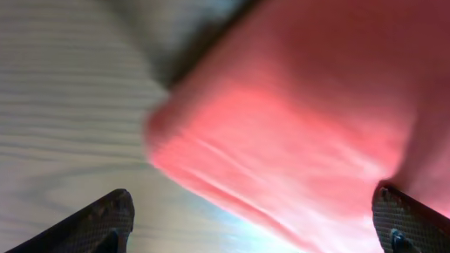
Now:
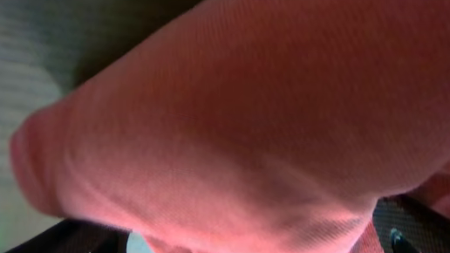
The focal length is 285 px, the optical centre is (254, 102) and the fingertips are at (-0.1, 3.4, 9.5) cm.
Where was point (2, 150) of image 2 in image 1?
[119, 140]
